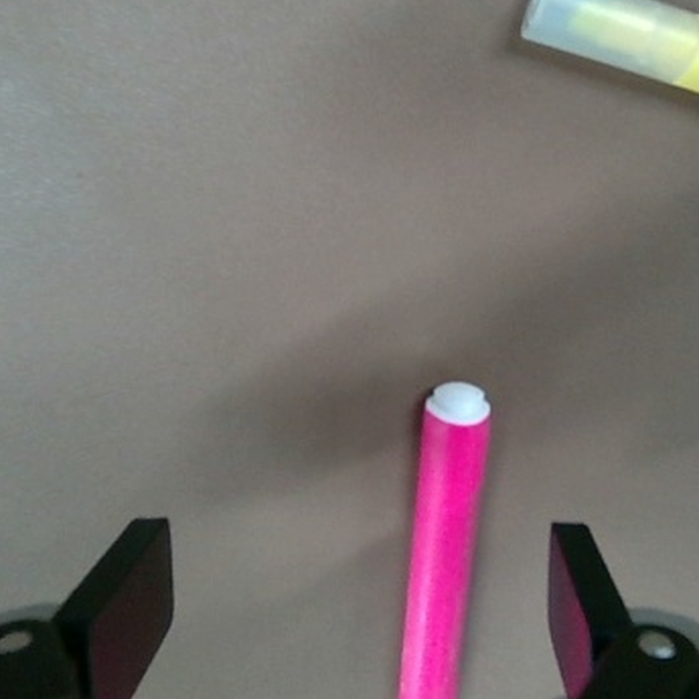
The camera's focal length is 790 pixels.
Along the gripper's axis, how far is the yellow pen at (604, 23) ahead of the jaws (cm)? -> 1.0 cm
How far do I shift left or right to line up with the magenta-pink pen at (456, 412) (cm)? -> right: 2.0 cm
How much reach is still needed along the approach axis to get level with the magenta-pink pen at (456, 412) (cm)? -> 2.3 cm
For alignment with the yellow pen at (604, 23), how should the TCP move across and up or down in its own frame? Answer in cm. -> right: 4.9 cm and up: 11.0 cm
